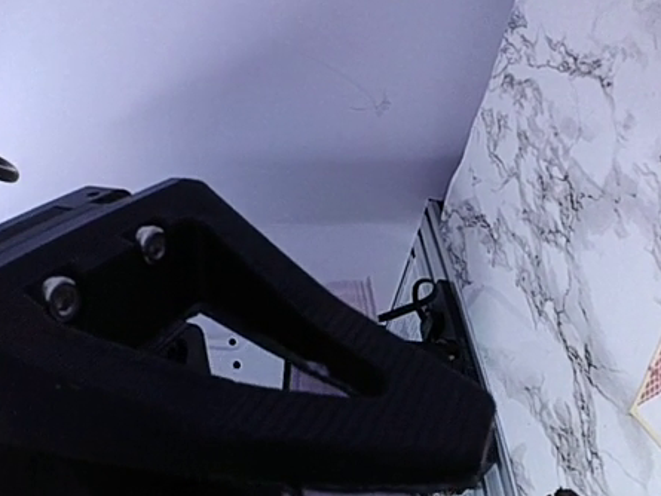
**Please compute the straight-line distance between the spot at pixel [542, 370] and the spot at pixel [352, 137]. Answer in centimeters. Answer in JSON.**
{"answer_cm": 31.9}

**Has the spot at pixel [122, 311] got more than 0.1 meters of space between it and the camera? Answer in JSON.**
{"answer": false}

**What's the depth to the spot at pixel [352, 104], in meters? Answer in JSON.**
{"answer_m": 0.502}

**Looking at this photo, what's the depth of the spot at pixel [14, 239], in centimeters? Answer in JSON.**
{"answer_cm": 8.0}

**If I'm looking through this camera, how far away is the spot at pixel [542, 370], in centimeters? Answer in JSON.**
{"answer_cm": 29.4}

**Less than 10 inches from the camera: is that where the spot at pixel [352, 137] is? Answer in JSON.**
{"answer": false}

